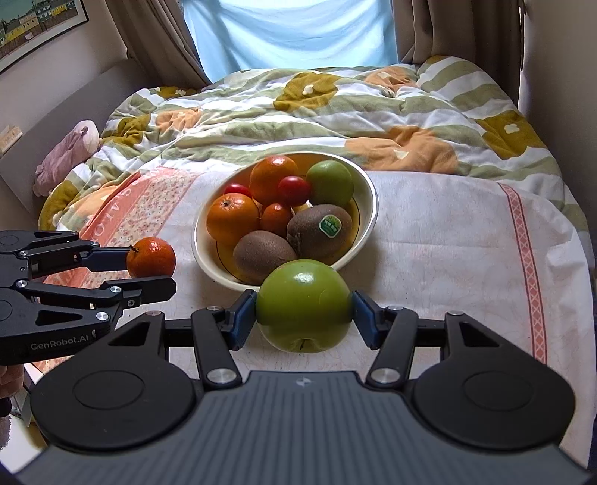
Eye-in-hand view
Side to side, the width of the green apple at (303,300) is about 0.04 m.
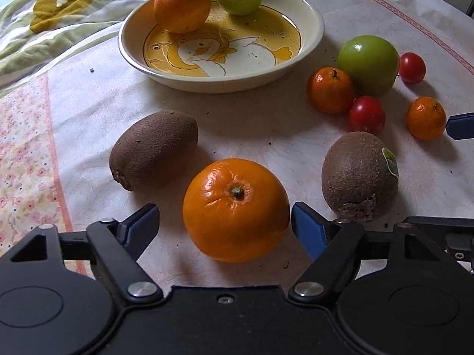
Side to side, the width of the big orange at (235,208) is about 0.05 m.
